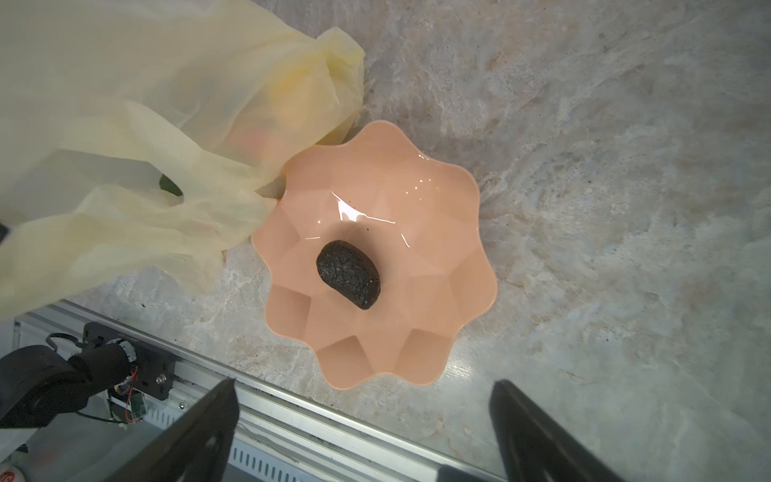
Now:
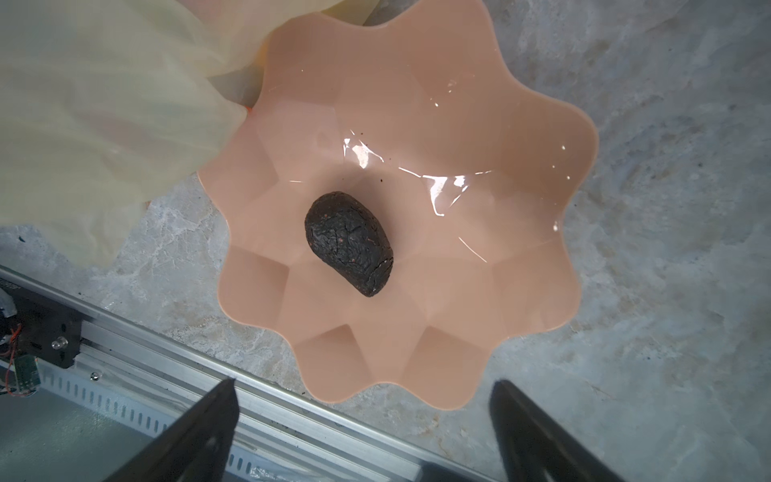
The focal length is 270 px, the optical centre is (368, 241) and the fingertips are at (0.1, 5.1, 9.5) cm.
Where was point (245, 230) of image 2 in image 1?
[282, 273]
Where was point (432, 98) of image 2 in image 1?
[387, 174]
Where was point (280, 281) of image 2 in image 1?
[306, 307]
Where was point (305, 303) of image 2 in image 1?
[324, 322]
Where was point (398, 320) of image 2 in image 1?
[390, 326]
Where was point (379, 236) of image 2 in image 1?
[365, 264]
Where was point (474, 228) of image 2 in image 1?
[432, 251]
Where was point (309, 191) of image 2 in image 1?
[320, 243]
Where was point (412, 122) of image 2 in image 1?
[379, 190]
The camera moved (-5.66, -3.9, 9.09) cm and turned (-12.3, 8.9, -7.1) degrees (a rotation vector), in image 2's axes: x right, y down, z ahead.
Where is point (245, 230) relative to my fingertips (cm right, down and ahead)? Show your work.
In image 1: (282, 273)
Lens distortion: small, but non-square pixels can throw off triangulation
Depth ≈ 20.8 cm
Right of the camera = (x - centre x) · depth / focal length = (245 - 368) · 20.8 / 270 = -9.5 cm
Down from the camera = (y - centre y) · depth / focal length = (230 - 241) · 20.8 / 270 = -0.8 cm
Offset = (right, down, depth) - fingertips = (-9.5, -0.8, 20.8) - (0.1, 5.1, 9.5) = (-9.6, -5.9, 11.3) cm
If I closed now, would that point be between the fingertips? no
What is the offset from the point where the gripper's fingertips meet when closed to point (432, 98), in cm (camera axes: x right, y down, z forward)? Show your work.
In image 1: (387, 174)
Lens distortion: small
Corrected for the turn = (387, 174) rotated by (12.3, -8.9, 7.1) degrees = (357, 109)
Parallax in x = 357 - 432 = -75 px
Pixels from centre = 357 - 368 = -11 px
Depth = (focal length · move right - pixels from centre · move ahead) / parallax = (270 · (-5.66) - (-11) · 9.09) / (-75) = (-1528.2 - (-99.99)) / (-75) = -1428.21 / (-75) = 19.0 cm
Right of the camera ≈ 4.5 cm
Down from the camera ≈ -9.5 cm
Offset = (right, down, depth) - fingertips = (4.5, -9.5, 19.0) - (0.1, 5.1, 9.5) = (4.4, -14.6, 9.5) cm
If I closed now, would that point be between the fingertips? no
